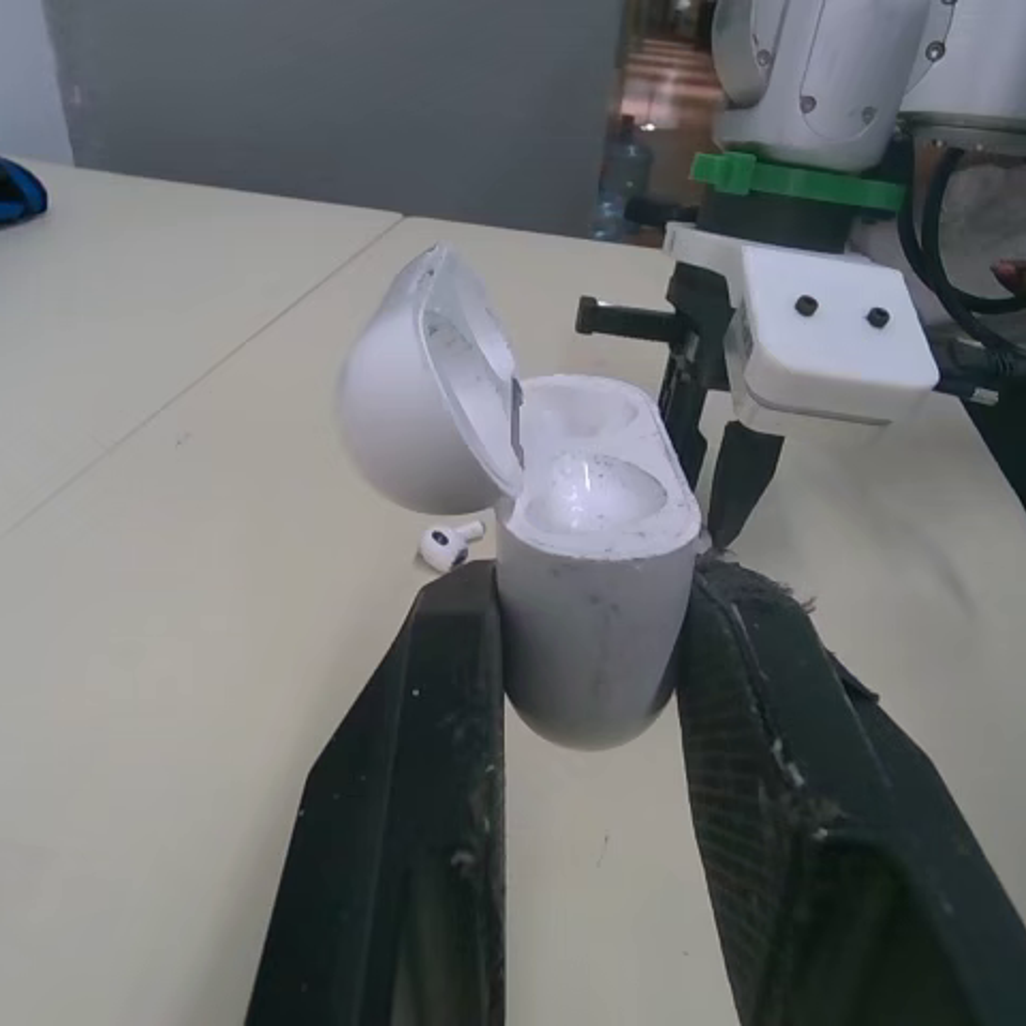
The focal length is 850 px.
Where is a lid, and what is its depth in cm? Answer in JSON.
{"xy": [426, 379], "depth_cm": 7.6}
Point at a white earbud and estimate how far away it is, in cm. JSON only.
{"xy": [441, 543], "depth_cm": 29.7}
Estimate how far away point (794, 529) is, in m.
0.34
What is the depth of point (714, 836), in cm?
7.4
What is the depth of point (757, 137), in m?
0.24
